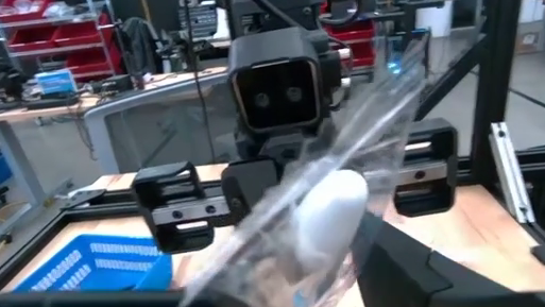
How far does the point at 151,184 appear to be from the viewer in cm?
19.4

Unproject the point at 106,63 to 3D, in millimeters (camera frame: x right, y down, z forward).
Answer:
(-2054, -1119, 4419)

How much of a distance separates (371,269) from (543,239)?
0.474 metres

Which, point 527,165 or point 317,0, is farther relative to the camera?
point 527,165

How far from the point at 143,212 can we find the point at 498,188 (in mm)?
549

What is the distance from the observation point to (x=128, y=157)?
3.036ft

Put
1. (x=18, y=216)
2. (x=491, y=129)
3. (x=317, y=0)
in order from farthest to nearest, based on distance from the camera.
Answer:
(x=18, y=216) > (x=491, y=129) > (x=317, y=0)

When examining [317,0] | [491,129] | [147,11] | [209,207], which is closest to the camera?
[209,207]

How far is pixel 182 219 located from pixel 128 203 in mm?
484

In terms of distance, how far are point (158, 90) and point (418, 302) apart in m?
0.897

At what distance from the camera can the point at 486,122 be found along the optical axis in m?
0.512

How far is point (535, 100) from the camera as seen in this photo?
9.441 feet

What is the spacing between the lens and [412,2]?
3814 millimetres

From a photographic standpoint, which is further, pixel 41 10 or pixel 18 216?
pixel 41 10

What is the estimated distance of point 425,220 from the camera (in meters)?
0.488

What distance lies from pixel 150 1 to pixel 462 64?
14.868 feet

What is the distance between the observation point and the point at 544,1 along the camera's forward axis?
13.268ft

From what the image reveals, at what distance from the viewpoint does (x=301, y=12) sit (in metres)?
0.232

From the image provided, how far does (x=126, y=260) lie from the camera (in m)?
0.471

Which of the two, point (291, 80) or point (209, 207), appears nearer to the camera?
point (291, 80)

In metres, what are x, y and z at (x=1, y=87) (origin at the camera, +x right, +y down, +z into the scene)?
(-1.664, -0.403, 2.210)

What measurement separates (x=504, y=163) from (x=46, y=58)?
5.301m

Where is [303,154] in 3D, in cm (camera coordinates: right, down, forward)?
(1.7, 0.1, 18.9)
